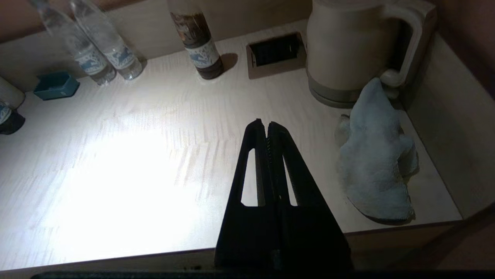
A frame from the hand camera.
[request] Any idea how far the fluffy grey-blue cloth seen at [379, 155] is from the kettle seen at [354, 42]? Report lengths in metres. Just the number.
[reply] 0.163
[request] How long is the fluffy grey-blue cloth? Report lengths in metres. Just the number.
[reply] 0.209
